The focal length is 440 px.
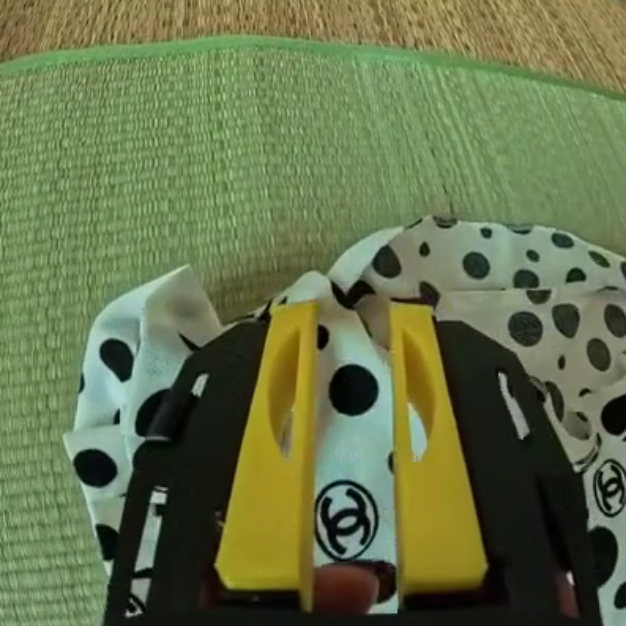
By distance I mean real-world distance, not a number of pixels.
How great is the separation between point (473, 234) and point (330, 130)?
0.100 meters

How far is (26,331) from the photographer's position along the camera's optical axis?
0.177 meters

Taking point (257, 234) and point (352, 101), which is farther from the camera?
point (352, 101)

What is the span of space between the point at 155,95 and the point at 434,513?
0.249 m

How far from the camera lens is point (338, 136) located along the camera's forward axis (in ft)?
0.795

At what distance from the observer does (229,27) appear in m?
0.254

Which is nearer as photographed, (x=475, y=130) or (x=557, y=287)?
(x=557, y=287)

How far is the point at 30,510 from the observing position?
0.155 meters

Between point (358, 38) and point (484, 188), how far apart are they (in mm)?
139

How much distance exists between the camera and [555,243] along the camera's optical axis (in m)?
0.233

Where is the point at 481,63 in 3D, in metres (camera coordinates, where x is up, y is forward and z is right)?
(0.194, 0.295, 0.126)

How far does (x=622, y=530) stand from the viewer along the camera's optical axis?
0.189m

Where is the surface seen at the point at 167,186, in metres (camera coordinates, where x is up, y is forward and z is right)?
(0.063, 0.212, -0.073)

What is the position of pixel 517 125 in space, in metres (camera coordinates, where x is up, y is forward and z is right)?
(0.137, 0.281, 0.145)

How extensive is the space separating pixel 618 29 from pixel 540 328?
1.572 feet

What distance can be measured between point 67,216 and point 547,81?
1.200 ft

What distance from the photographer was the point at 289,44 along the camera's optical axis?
0.256 metres

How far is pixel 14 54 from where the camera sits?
0.220 meters

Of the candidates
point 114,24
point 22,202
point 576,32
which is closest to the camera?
point 22,202

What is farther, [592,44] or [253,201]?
[592,44]

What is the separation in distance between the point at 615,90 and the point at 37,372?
1.673ft

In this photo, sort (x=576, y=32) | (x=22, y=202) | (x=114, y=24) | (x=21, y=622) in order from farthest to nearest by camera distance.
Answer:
(x=576, y=32) > (x=114, y=24) > (x=22, y=202) > (x=21, y=622)

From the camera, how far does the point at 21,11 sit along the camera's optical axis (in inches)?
9.15
